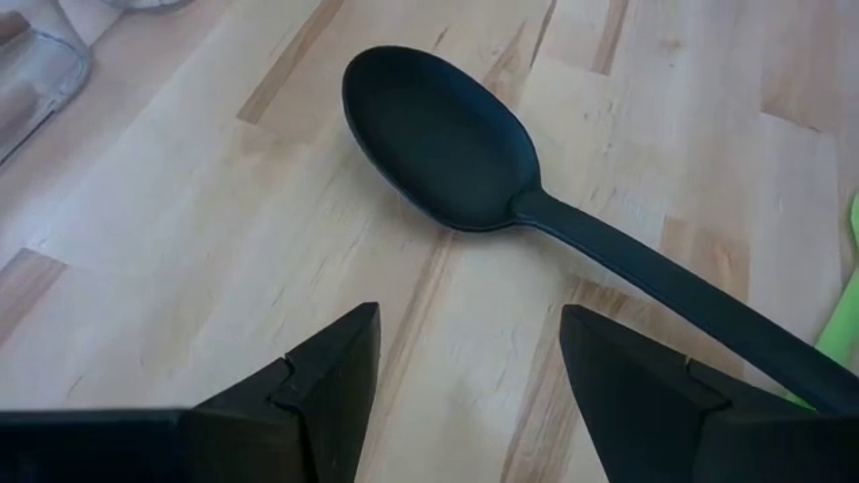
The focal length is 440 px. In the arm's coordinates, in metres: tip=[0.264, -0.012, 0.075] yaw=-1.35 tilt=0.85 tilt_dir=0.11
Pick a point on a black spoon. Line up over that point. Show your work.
Black spoon: at (538, 201)
Where the gripper would land: (436, 379)
Error right in the picture ≈ 0.044 m
Error up in the picture ≈ 0.074 m
Picture right, in the arm's axes = (cos(yaw), sin(yaw)) = (cos(-1.35), sin(-1.35)) = (0.219, -0.976)
Picture up, in the arm's axes = (-sin(yaw), cos(yaw)) = (0.976, 0.219)
Move = error right × picture right + error up × picture up = 0.044 × (0.219, -0.976) + 0.074 × (0.976, 0.219) = (0.082, -0.027) m
Goal = tip + move = (0.264, -0.012) + (0.082, -0.027) = (0.346, -0.039) m
Length of the move = √(0.082² + (-0.027)²) = 0.086 m
Already lined up (within 0.02 m)? 0.086 ≥ 0.02, so no
